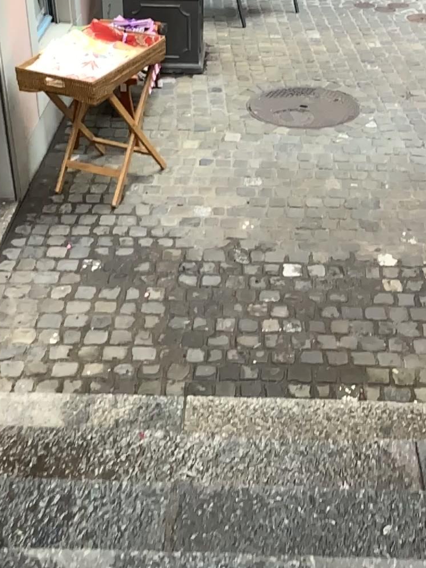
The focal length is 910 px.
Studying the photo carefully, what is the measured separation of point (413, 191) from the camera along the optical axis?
15.4 feet

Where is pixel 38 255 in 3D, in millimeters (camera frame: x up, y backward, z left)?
(135, -4297, 814)

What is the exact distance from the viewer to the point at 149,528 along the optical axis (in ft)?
7.75

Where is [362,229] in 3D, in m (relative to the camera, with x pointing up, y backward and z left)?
(0.26, -4.45, -0.74)

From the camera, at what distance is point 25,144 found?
4.56 m

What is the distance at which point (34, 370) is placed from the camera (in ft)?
11.6

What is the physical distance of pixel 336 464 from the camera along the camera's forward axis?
2.81 metres

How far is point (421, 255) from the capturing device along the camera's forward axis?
4262mm

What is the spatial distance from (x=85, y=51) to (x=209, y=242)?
1140mm

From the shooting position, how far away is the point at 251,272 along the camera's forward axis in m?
4.19

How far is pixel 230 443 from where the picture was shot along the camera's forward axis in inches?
117

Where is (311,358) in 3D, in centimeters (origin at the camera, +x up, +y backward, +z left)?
(-29, -368, -39)

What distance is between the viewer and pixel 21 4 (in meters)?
4.43
